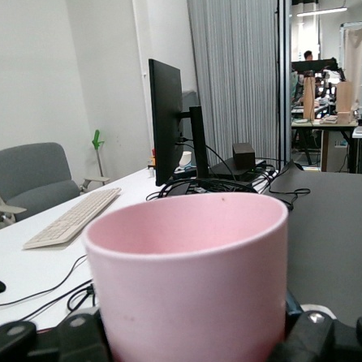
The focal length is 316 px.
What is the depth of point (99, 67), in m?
2.404
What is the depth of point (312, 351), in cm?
8.8
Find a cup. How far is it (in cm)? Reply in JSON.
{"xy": [191, 282], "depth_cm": 8.2}
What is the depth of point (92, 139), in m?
2.640
